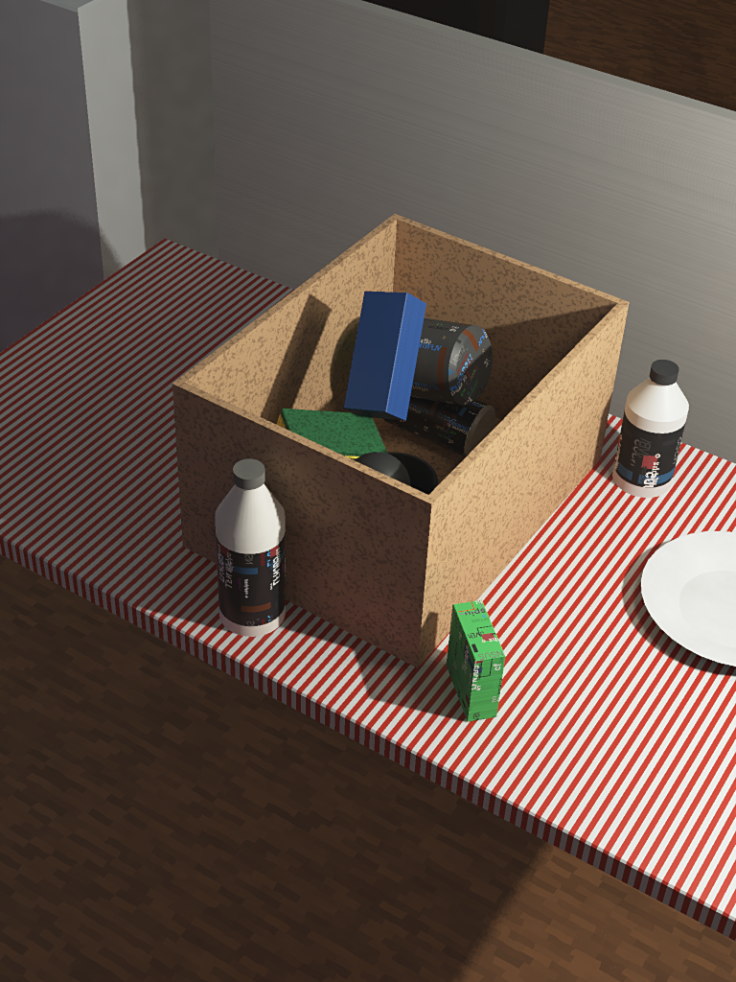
**Give me the range from the camera to the bottle seen at 250,554.**
around 5 ft

**What depth does the camera see the box seen at 474,661 at?**
around 4 ft

**I want the one farther from the camera, the spot at pixel 3,845 or the spot at pixel 323,385.**
the spot at pixel 3,845

**Give me the direct distance from the spot at pixel 323,385 to the bottle seen at 250,554.**
around 1 ft

**Can you tell how far the spot at pixel 450,639 is from the camera?**
around 5 ft

